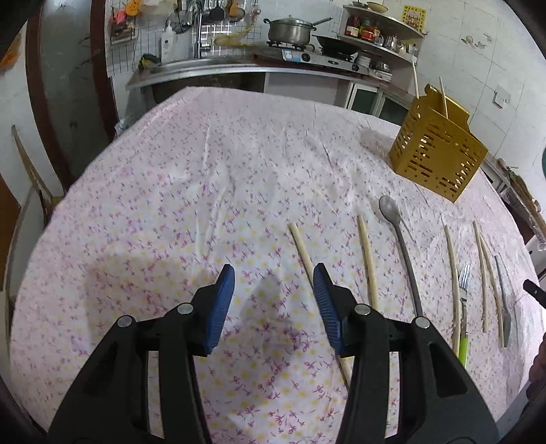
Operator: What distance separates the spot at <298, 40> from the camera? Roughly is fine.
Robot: 88 centimeters.
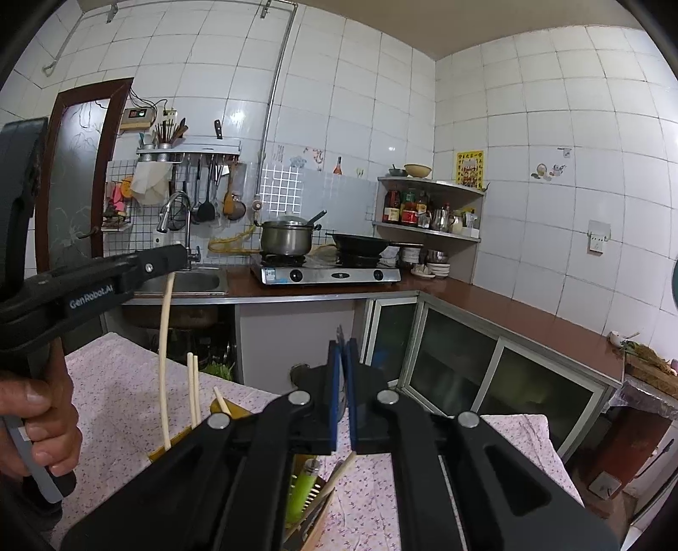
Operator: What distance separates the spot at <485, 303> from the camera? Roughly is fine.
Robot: 124 centimeters.
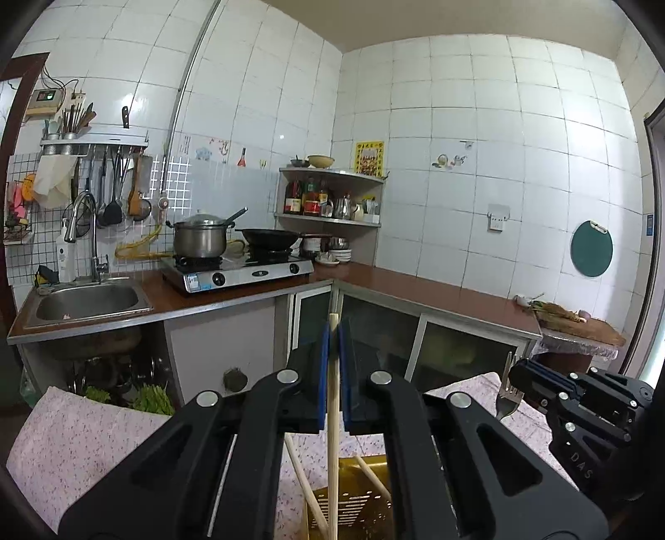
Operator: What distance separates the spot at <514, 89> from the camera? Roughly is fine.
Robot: 110 centimeters.
